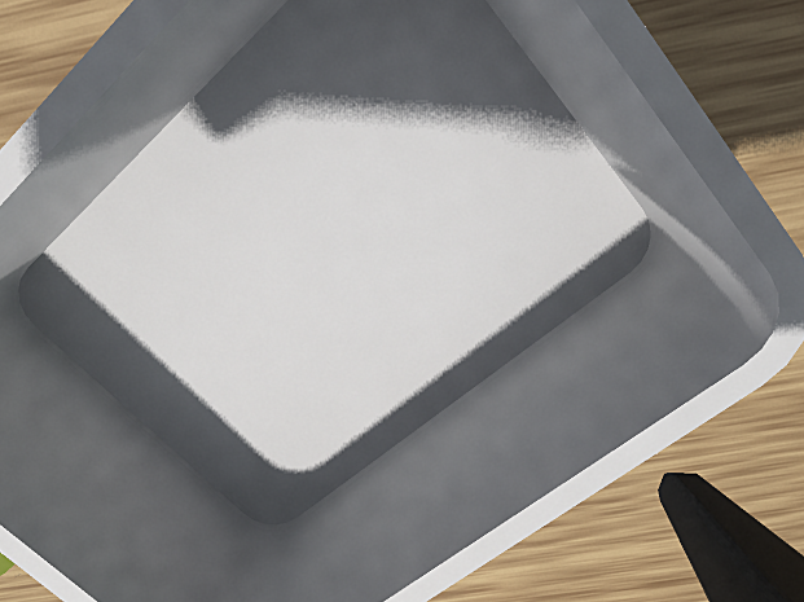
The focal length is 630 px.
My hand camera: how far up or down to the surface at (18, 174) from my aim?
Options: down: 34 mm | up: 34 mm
up: 34 mm

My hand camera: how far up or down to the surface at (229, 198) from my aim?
up: 7 mm

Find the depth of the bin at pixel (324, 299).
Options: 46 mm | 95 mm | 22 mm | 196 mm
196 mm

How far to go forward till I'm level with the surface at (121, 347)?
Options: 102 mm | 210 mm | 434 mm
102 mm

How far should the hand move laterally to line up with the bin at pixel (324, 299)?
left: 4 mm

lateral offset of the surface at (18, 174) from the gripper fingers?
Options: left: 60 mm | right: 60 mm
left: 60 mm

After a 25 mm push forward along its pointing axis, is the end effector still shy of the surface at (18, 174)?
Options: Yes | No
Yes

